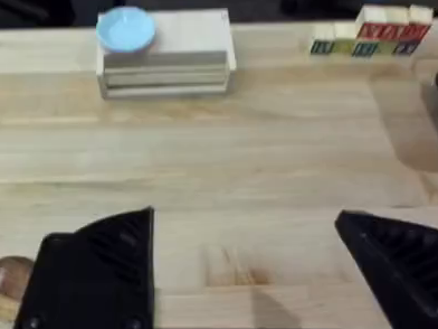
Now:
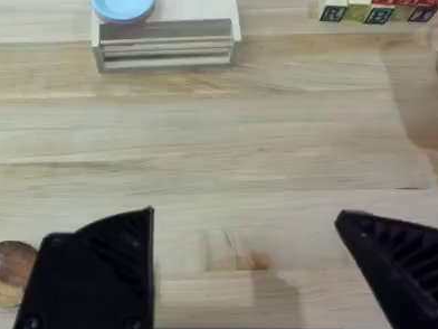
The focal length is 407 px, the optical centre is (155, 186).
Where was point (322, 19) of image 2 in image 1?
[312, 52]
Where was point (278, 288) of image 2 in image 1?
[277, 303]
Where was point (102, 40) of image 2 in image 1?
[106, 69]
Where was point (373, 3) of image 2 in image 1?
[359, 38]
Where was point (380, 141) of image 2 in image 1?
[371, 162]
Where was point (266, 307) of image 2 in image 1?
[266, 322]
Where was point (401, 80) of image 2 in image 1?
[389, 106]
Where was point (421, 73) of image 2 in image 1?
[407, 100]
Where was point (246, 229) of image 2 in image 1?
[244, 246]
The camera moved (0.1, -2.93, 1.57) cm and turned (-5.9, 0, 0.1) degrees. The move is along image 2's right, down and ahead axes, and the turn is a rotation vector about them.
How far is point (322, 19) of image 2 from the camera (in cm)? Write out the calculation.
Match in image 1: (312, 52)
Lens distortion: small
Without the rotation = (312, 52) rotated by (5.9, 0, -0.1) degrees = (318, 3)
Disparity in y = 3 - 19 = -16 px
Pixels from centre = 3 - 186 = -183 px
Depth = (focal length · move down - pixels from centre · move ahead) / disparity = (407 · (-2.93) - (-183) · 1.57) / (-16) = (-1192.51 - (-287.31)) / (-16) = -905.2 / (-16) = 56.6 cm
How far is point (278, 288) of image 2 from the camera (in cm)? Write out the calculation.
Match in image 1: (277, 303)
Lens distortion: small
Without the rotation = (277, 303) rotated by (5.9, 0, -0.1) degrees = (274, 259)
Disparity in y = 259 - 288 = -29 px
Pixels from centre = 259 - 186 = 73 px
Depth = (focal length · move down - pixels from centre · move ahead) / disparity = (407 · (-2.93) - 73 · 1.57) / (-29) = (-1192.51 - 114.61) / (-29) = -1307.12 / (-29) = 45.1 cm
